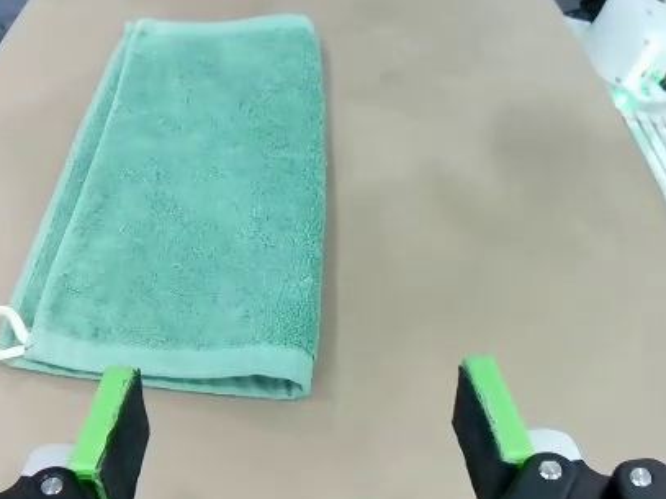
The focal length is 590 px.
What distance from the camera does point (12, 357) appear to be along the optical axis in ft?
0.972

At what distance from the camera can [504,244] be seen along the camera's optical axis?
407 millimetres

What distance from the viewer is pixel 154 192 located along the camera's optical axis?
0.385 m

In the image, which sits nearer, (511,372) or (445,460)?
(445,460)

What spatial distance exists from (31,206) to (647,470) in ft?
1.242

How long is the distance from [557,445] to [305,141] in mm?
355

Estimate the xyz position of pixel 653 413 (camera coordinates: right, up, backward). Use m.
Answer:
(0.210, -0.109, -0.341)

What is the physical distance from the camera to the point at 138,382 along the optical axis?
135mm

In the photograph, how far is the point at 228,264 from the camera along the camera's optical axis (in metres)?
0.360

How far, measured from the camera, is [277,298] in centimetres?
35.3

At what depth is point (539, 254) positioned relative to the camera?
1.331 ft

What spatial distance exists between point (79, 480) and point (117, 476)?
1.3 centimetres

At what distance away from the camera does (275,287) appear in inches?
14.04

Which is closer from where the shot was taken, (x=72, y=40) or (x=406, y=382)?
(x=406, y=382)

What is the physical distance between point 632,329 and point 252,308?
25.9 centimetres

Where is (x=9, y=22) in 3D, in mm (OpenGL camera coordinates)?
(-1223, 855, -1900)

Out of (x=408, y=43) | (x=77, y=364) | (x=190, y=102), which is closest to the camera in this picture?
(x=77, y=364)

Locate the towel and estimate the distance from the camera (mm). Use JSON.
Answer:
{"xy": [195, 198], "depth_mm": 387}
